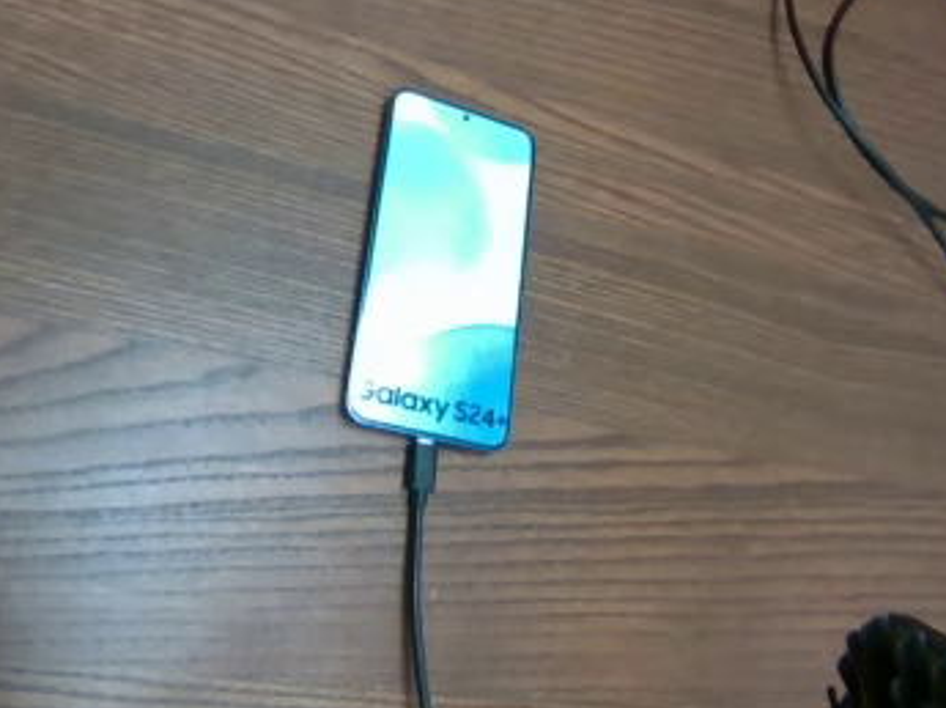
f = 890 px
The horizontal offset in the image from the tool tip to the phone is 0.036 m to the right.
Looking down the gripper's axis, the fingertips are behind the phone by 0.298 m.
